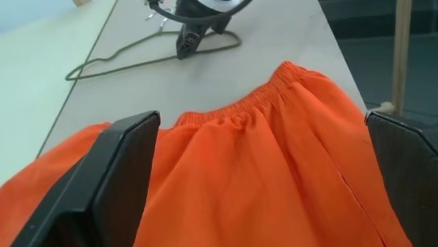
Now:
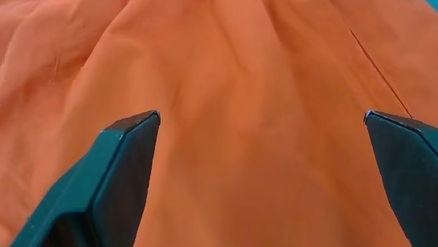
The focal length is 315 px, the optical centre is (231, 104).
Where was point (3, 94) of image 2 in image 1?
hidden
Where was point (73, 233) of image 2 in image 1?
on the gripper
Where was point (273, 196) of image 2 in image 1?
out of view
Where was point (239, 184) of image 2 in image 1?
out of view
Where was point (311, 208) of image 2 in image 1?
out of view
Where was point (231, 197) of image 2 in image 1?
out of view
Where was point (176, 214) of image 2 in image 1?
out of view
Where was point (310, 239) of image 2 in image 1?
out of view
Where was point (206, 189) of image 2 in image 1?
out of view
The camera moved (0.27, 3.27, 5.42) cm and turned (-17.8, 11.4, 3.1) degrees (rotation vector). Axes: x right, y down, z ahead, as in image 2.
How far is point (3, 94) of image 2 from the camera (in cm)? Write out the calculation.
In image 1: hidden, so can't triangulate
Depth: about 16.2 cm
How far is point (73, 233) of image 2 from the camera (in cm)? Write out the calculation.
In image 1: it moves with the camera, so can't triangulate
Depth: about 6.1 cm
